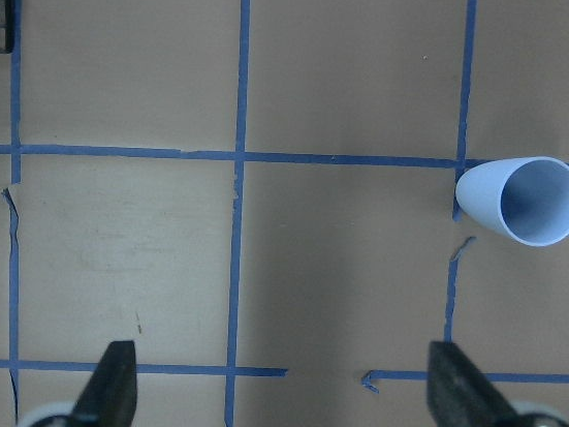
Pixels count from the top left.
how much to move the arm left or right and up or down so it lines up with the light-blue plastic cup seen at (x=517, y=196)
right: 10.9 inches / up: 0.0 inches

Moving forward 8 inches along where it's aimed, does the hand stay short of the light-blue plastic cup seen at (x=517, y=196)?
yep

